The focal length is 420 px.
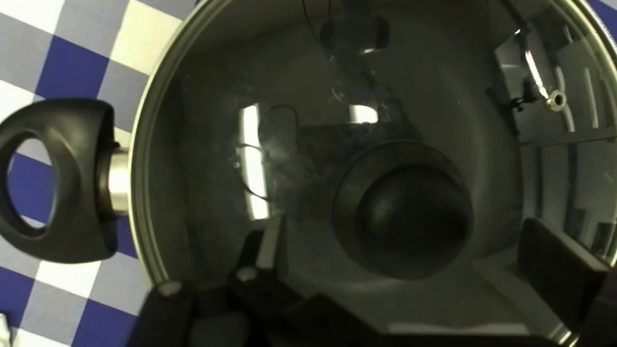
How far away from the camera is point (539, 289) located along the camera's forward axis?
0.142 meters

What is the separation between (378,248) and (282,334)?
75 mm

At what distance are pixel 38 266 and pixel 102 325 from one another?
0.065 m

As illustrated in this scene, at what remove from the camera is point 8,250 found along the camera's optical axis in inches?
12.71

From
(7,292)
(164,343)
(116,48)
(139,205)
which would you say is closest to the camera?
(164,343)

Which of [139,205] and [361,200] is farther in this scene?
[139,205]

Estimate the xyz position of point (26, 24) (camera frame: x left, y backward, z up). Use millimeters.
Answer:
(192, -298, 101)

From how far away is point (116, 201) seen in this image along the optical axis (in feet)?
0.709

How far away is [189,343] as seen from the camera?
9.4 cm

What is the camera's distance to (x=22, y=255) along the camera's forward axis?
0.323m

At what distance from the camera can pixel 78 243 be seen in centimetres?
21.4

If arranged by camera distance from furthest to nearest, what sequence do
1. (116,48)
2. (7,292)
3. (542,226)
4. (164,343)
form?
(7,292)
(116,48)
(542,226)
(164,343)

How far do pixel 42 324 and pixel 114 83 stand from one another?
0.640 feet

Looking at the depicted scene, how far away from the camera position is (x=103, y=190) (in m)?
0.213

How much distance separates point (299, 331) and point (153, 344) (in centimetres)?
3.1

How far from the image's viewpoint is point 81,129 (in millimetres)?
206

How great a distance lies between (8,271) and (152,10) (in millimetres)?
223

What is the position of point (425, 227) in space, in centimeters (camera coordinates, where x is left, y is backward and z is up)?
(-4.4, -15.8, -2.0)

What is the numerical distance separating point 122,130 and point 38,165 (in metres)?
0.068

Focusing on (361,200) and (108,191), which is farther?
(108,191)

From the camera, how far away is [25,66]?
30.2cm

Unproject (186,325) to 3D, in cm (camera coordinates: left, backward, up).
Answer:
(2.7, -9.5, -3.4)

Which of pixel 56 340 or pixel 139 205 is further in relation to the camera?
pixel 56 340
